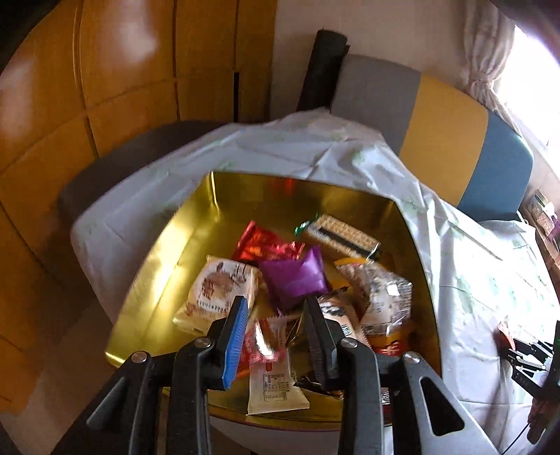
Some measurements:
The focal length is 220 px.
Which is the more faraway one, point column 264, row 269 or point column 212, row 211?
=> Point column 212, row 211.
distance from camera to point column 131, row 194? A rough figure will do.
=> 33 centimeters.
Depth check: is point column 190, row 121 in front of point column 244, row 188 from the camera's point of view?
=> No.
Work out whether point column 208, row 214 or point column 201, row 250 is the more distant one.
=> Point column 208, row 214.
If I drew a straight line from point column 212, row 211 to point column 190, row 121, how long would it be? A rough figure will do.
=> 56 centimeters.
